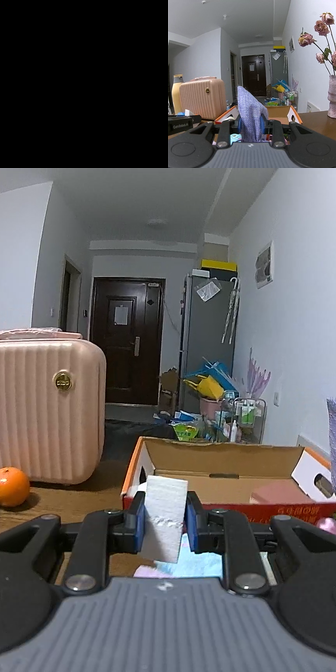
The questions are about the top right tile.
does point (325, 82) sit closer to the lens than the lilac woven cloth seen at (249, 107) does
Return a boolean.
False
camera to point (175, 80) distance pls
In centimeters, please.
55.7 centimeters, roughly.
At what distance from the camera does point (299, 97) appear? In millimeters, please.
About 1759 millimeters from the camera.
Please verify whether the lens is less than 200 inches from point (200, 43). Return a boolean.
True
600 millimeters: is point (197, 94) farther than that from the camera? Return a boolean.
False
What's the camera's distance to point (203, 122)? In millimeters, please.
Estimated at 464 millimeters.
